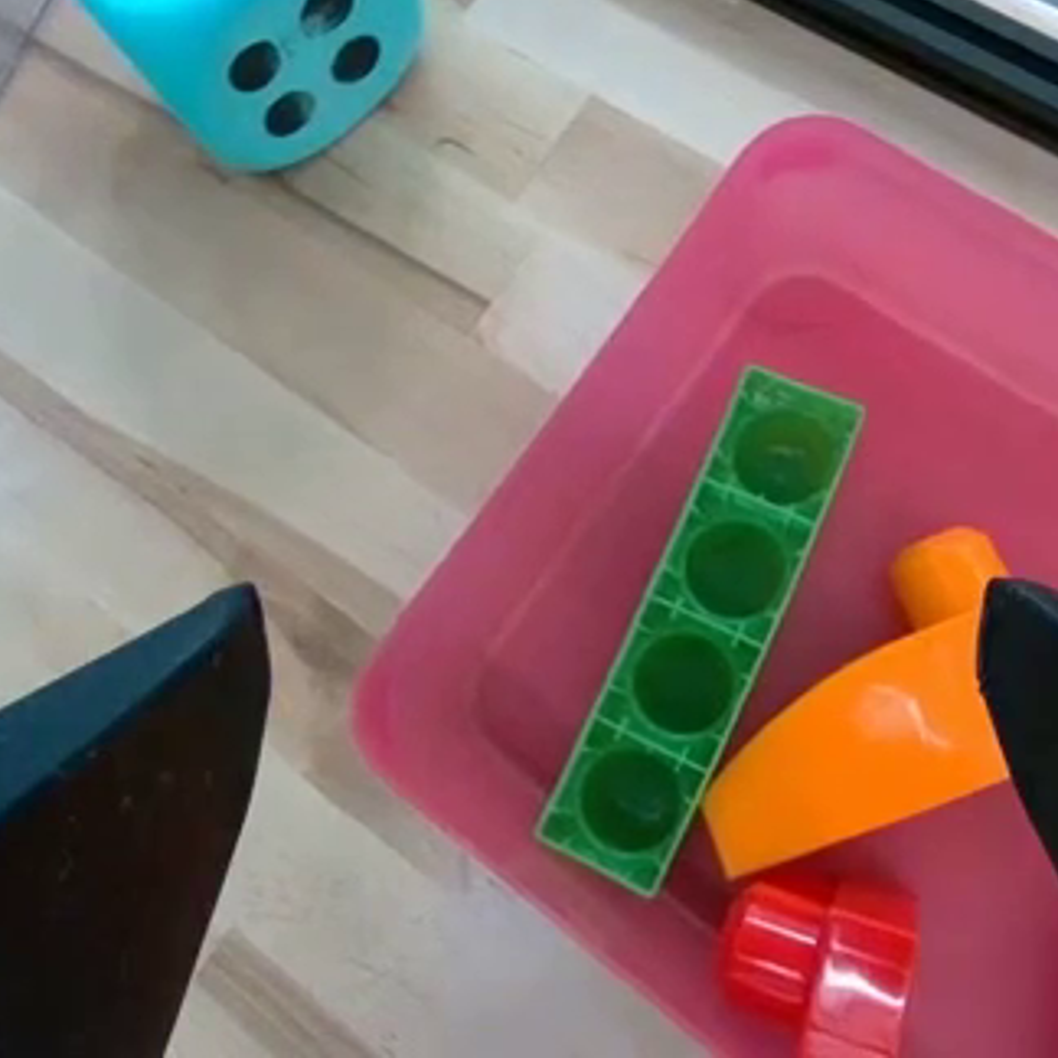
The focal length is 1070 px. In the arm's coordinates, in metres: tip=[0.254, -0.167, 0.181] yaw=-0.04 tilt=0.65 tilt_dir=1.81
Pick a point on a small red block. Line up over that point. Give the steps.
Small red block: at (817, 945)
Where the gripper would land: (725, 704)
Offset right in the image ≈ 0.018 m
Offset up in the image ≈ -0.049 m
Image right, in the arm's axes = (cos(yaw), sin(yaw)) = (cos(-0.04), sin(-0.04)) = (0.999, -0.040)
Image up, in the arm's axes = (-sin(yaw), cos(yaw)) = (0.040, 0.999)
Move = offset right × image right + offset up × image up = 0.018 × (0.999, -0.040) + (-0.049) × (0.040, 0.999) = (0.016, -0.050) m
Goal = tip + move = (0.254, -0.167) + (0.016, -0.050) = (0.270, -0.217) m
Distance to move = √(0.016² + (-0.050)²) = 0.052 m
Already lined up (within 0.02 m)? 0.052 ≥ 0.02, so no
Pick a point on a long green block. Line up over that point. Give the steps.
Long green block: at (703, 635)
Where the gripper would land: (725, 704)
Offset right in the image ≈ -0.005 m
Offset up in the image ≈ 0.017 m
Image right, in the arm's axes = (cos(yaw), sin(yaw)) = (cos(-0.04), sin(-0.04)) = (0.999, -0.040)
Image up, in the arm's axes = (-sin(yaw), cos(yaw)) = (0.040, 0.999)
Move = offset right × image right + offset up × image up = -0.005 × (0.999, -0.040) + 0.017 × (0.040, 0.999) = (-0.004, 0.017) m
Goal = tip + move = (0.254, -0.167) + (-0.004, 0.017) = (0.250, -0.150) m
Distance to move = √((-0.004)² + 0.017²) = 0.017 m
Already lined up (within 0.02 m)? 0.017 < 0.02, so yes
